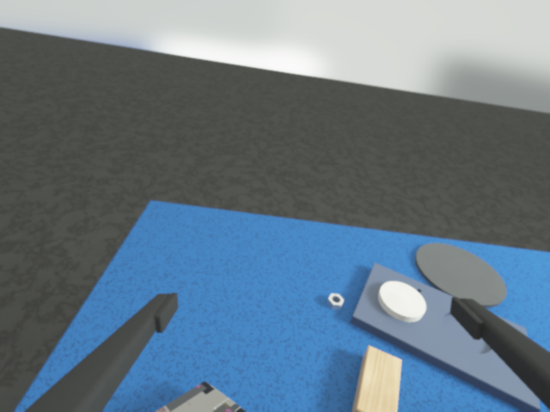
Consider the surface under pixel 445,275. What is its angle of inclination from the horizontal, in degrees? 0°
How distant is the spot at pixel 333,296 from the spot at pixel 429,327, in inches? 3 in
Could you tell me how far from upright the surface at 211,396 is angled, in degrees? 49°
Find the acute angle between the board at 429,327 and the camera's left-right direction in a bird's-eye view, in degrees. 28°
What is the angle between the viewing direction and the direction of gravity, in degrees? 57°
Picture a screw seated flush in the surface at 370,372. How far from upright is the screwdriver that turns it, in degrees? 0°
